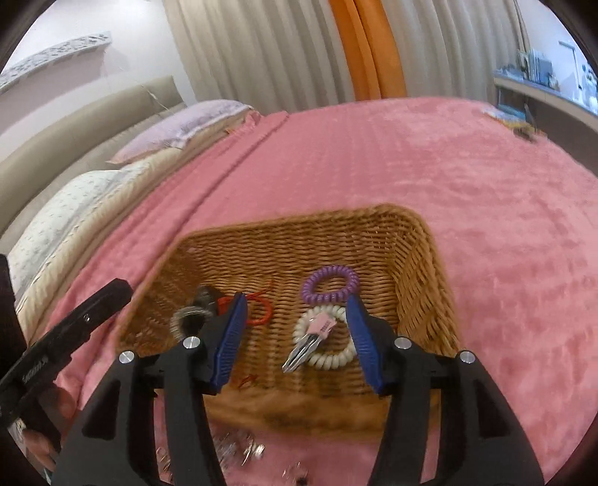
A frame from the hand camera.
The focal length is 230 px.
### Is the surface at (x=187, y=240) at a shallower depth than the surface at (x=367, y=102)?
Yes.

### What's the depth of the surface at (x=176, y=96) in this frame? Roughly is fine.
1229 millimetres.

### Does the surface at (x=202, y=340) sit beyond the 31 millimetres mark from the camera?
Yes.

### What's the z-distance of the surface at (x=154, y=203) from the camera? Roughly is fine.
542 millimetres.

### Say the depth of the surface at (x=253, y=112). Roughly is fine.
1110 millimetres.

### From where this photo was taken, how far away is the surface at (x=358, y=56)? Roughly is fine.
1252 millimetres.

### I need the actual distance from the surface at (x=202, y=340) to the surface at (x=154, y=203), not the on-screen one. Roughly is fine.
605 millimetres.

